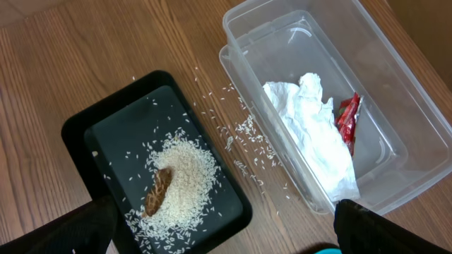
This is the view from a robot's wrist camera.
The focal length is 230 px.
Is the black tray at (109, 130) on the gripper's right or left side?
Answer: Left
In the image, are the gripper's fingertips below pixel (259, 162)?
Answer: Yes
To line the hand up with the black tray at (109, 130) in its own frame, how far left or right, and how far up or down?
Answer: Left 19.4 cm and down 9.7 cm
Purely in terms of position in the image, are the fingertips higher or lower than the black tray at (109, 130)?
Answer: Lower
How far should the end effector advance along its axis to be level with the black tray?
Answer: Approx. 26.6 cm
